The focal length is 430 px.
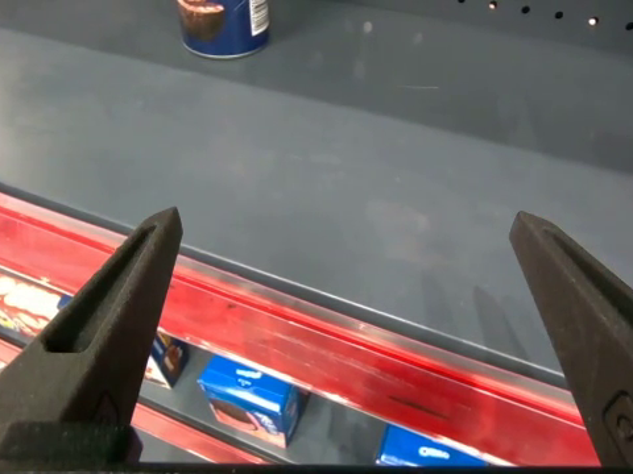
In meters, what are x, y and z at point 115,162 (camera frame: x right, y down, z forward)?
(-0.106, -0.039, 0.227)

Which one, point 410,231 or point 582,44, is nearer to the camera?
point 410,231

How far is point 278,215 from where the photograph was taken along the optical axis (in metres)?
0.21

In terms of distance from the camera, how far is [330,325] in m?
0.17

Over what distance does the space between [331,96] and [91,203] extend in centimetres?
15.1

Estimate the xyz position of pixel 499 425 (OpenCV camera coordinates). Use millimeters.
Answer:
(72, 75, 170)

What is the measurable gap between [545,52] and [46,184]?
0.34m

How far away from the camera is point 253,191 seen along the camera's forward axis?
8.56 inches

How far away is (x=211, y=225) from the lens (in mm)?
202

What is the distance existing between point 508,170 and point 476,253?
0.06 meters

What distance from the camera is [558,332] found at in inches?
3.89

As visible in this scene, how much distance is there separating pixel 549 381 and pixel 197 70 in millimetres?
265

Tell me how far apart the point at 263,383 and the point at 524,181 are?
0.32 m

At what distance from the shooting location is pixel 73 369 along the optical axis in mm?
71

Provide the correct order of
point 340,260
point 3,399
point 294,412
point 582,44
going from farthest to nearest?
point 294,412 > point 582,44 > point 340,260 > point 3,399

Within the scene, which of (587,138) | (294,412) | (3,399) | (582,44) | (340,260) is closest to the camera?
(3,399)

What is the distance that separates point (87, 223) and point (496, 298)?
7.38 inches

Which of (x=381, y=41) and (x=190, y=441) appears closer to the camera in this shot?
(x=381, y=41)

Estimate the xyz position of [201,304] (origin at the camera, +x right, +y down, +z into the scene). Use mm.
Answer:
(-52, 30, 193)

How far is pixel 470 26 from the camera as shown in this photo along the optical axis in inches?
13.11

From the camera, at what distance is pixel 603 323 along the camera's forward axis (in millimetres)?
83

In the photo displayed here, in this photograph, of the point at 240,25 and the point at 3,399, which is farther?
the point at 240,25

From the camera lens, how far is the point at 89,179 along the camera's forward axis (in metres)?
0.22
